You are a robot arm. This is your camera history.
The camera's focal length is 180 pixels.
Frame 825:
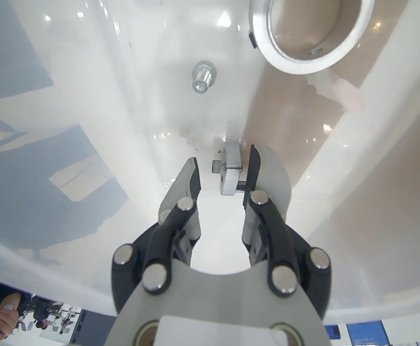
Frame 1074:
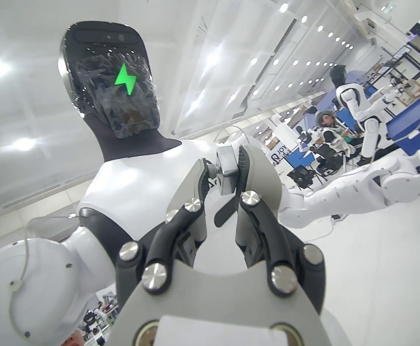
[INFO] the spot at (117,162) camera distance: 31cm.
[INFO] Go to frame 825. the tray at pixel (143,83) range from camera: 10cm.
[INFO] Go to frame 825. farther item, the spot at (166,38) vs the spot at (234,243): The spot at (234,243).
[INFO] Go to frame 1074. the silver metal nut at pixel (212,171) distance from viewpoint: 13cm.
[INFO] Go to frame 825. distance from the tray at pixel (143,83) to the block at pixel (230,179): 8cm.
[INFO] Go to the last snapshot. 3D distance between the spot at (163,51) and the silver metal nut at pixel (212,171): 396cm.
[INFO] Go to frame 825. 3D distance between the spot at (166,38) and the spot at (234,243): 26cm.
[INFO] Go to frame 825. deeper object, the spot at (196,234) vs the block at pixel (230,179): The block at pixel (230,179).
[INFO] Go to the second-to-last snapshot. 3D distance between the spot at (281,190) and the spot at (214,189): 9cm.
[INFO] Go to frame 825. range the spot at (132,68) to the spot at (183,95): 3cm.
